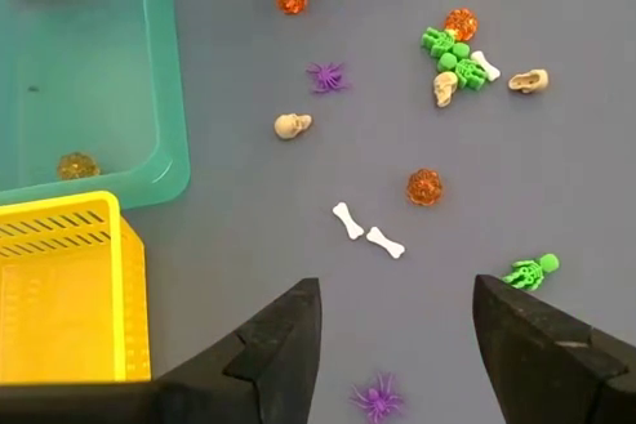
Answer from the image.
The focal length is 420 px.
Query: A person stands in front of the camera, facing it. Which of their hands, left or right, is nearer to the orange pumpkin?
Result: Right
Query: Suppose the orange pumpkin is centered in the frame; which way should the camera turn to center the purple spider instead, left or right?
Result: Right
